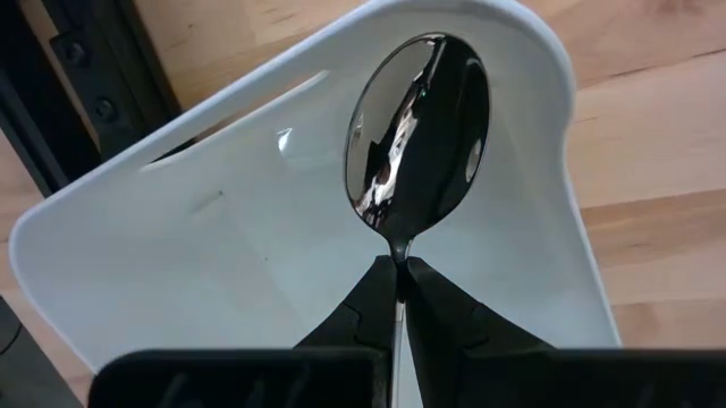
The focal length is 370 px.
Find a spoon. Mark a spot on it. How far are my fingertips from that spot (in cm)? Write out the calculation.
Where the fingertips would meet: at (400, 271), depth ≈ 11.0 cm
Spoon: at (420, 124), depth ≈ 9.3 cm
Ahead = object depth - fingertip depth = 9.3 - 11.0 = -1.7 cm
Right of the fingertips ≈ 0.4 cm
Down from the fingertips ≈ -4.0 cm
Distance = sqrt(ahead^2 + right^2 + down^2) = sqrt((-1.7)^2 + 0.4^2 + (-4.0)^2) = 4.4 cm
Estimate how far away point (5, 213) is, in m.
0.20
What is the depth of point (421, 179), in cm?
9.6
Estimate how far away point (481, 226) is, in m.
0.15
